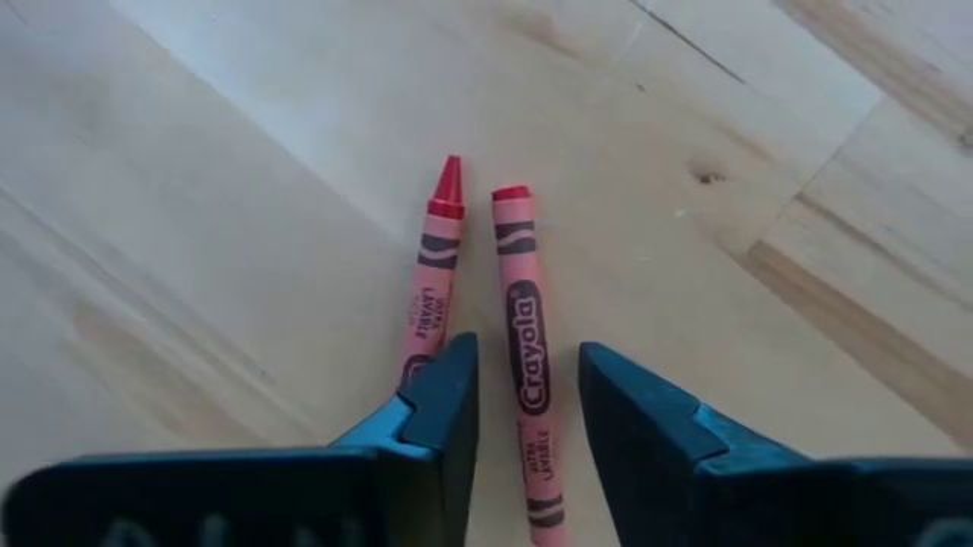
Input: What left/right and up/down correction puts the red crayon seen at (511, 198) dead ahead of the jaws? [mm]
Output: Left 7 millimetres and up 34 millimetres.
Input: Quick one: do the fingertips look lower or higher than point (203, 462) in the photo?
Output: Higher.
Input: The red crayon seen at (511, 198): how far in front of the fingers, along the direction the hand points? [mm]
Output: About 8 millimetres.
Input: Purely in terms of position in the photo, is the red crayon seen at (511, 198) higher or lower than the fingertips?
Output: Higher.
